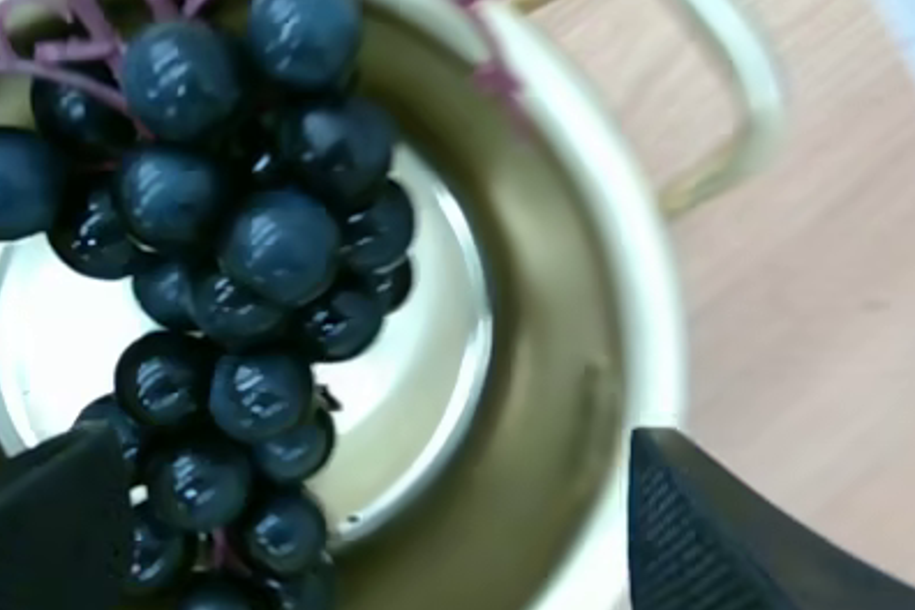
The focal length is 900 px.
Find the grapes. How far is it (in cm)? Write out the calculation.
Location: (232, 326)
Endpoints: (190, 290), (268, 337)
Apparent span = √((268 − 190)² + (337 − 290)²) = 91 px
True span ≈ 1.6 cm
Depth = focal length × true span / apparent span = 900 × 1.6 / 91 = 15.8 cm
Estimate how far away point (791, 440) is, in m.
0.269
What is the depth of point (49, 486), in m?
0.096
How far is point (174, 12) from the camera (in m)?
0.154
